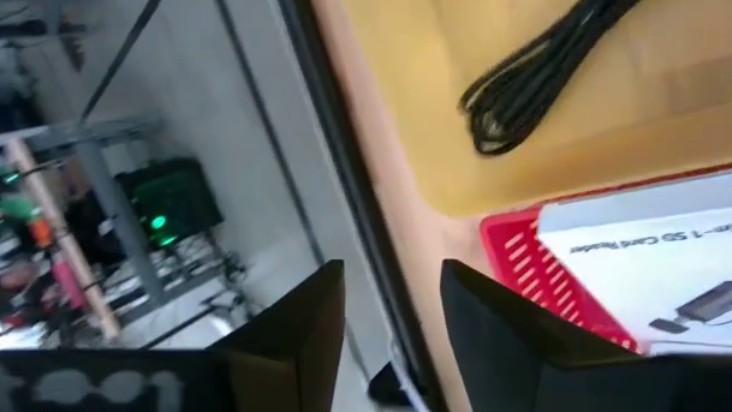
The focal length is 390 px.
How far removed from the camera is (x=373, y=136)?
0.991 feet

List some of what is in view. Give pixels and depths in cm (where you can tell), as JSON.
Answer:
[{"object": "coiled black cord", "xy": [539, 73]}, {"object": "white packet", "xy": [659, 255], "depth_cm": 14.3}]

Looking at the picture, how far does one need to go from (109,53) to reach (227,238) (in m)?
1.62

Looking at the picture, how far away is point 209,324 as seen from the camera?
288.0 cm

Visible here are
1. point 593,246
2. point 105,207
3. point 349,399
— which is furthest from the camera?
point 349,399

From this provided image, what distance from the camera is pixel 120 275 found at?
8.104ft

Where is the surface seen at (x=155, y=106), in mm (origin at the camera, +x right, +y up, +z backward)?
(-1429, 678, -2615)

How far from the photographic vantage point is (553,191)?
6.34 inches

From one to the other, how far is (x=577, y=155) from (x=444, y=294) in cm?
13.2

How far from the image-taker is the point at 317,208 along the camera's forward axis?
72.91 inches

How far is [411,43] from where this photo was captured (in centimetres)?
22.1

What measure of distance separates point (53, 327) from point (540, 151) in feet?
10.63

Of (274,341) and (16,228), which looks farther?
(16,228)

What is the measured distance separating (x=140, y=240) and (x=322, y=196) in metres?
1.26

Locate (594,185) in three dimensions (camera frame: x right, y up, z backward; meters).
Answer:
(0.087, 0.008, -0.148)

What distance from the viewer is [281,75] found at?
5.400 feet

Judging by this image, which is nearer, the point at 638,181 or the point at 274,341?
the point at 274,341

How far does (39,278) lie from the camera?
2412 millimetres
